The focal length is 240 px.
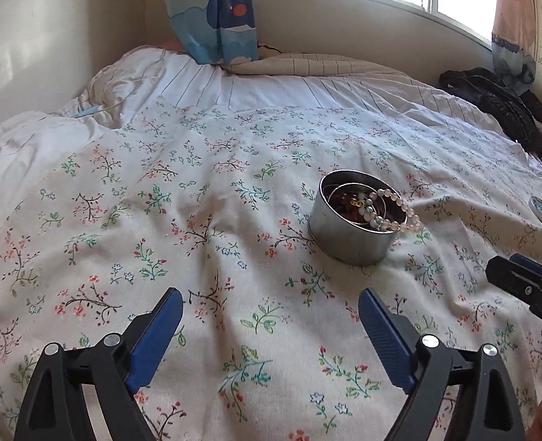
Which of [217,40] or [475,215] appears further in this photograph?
[217,40]

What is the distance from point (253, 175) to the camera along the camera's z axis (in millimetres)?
310

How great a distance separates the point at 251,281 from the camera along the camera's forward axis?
19.8 centimetres

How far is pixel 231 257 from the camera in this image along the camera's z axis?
0.21 metres

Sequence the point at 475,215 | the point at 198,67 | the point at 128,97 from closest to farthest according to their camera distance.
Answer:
1. the point at 475,215
2. the point at 128,97
3. the point at 198,67

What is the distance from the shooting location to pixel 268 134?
0.41m

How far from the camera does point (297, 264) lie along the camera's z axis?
208 millimetres

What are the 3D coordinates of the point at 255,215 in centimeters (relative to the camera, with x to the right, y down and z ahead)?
(-1.6, -0.5, 24.6)

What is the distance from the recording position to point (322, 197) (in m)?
0.22

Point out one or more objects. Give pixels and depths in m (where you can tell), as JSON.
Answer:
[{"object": "pale pink bead bracelet", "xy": [404, 211]}, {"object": "flowered bedspread", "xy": [201, 213], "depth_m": 0.273}, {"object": "round metal tin", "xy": [353, 225]}]

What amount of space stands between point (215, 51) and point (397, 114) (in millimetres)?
682

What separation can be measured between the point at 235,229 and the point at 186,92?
21.44 inches

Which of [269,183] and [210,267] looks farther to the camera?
[269,183]

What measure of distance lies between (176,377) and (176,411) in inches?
1.00

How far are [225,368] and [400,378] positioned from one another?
0.398 ft

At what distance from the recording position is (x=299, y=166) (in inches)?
12.75

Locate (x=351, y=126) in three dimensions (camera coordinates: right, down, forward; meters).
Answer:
(0.173, -0.203, 0.471)

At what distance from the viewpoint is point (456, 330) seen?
153 millimetres
